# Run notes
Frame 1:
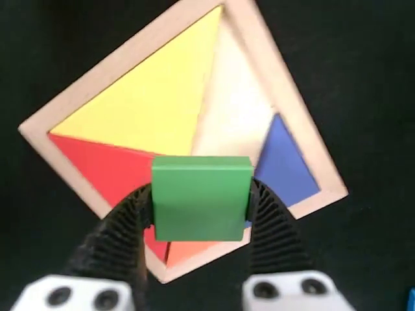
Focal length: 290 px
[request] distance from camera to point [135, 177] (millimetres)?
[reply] 151 millimetres
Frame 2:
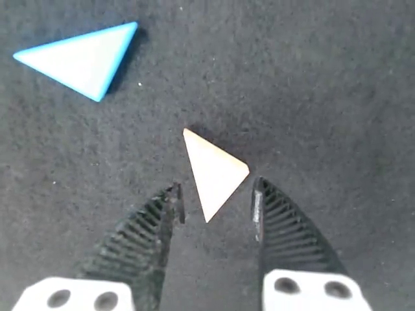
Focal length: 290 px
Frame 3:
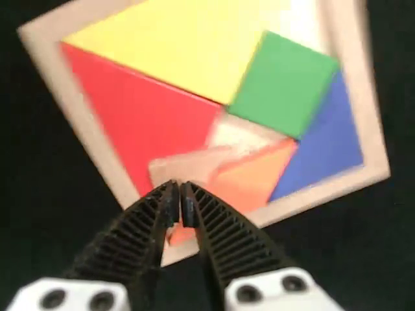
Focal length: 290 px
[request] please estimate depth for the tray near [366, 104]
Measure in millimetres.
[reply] 128 millimetres
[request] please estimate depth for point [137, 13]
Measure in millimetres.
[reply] 112 millimetres
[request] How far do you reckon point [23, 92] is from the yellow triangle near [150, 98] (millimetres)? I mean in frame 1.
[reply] 63 millimetres
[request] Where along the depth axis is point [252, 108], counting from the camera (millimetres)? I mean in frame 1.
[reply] 141 millimetres
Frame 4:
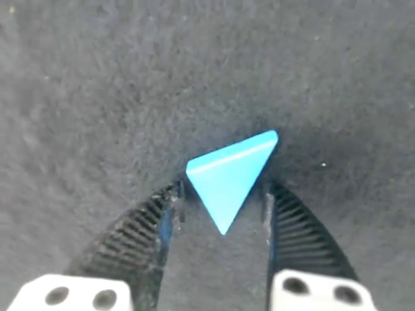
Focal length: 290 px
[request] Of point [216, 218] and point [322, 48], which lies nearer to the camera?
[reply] point [322, 48]
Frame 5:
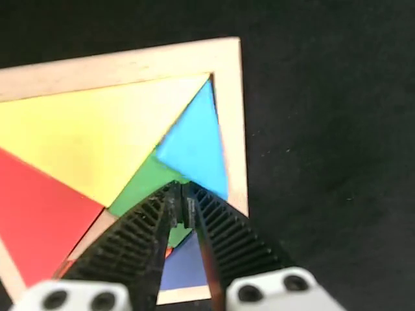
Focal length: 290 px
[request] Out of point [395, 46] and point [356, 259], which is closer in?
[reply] point [395, 46]
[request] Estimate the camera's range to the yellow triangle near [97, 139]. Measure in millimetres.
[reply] 114 millimetres
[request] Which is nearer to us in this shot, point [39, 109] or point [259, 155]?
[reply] point [39, 109]
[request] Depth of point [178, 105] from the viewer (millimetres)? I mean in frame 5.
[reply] 111 millimetres
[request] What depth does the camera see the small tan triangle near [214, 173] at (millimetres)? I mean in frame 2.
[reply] 136 millimetres
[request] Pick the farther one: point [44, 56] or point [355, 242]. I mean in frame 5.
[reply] point [355, 242]
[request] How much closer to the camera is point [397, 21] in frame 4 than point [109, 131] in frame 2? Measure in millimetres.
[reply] 45 millimetres
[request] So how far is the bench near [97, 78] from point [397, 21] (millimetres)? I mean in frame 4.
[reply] 97 millimetres
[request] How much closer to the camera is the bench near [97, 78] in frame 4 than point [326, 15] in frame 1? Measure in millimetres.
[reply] 29 millimetres
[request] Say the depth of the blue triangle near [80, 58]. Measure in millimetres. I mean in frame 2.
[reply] 115 millimetres
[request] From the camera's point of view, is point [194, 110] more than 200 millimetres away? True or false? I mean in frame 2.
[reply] false
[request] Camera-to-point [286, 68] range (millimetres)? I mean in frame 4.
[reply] 96 millimetres
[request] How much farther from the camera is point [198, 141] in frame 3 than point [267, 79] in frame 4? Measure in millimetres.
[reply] 29 millimetres
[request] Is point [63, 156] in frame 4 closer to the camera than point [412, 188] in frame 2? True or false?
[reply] true
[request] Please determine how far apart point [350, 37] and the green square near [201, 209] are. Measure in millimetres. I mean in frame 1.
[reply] 101 millimetres
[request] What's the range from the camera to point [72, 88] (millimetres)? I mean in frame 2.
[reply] 120 millimetres
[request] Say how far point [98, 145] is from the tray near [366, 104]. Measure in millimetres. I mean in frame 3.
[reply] 117 millimetres
